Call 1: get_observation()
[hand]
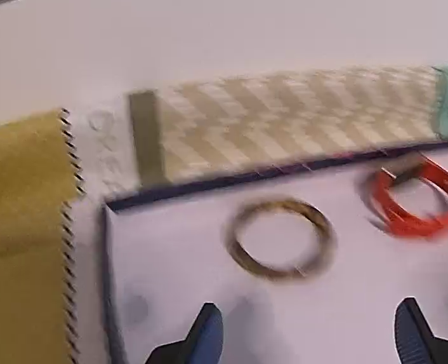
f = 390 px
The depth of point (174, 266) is 22.5 cm.
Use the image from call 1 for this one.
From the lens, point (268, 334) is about 19.0 cm away.
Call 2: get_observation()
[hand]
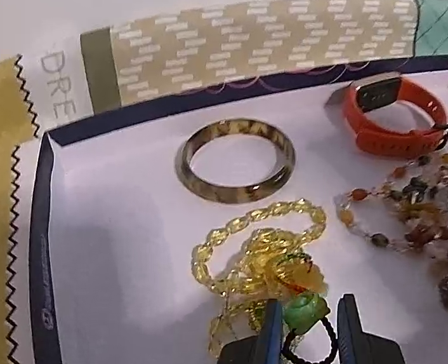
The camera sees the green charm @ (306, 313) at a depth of 12.1 cm.
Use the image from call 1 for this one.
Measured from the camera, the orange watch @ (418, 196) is 25.9 cm away.
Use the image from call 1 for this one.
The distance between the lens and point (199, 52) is 29.6 cm.
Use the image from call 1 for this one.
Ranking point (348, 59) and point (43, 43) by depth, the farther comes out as point (348, 59).
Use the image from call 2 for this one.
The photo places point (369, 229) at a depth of 17.7 cm.
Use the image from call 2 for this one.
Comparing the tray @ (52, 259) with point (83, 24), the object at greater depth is point (83, 24).
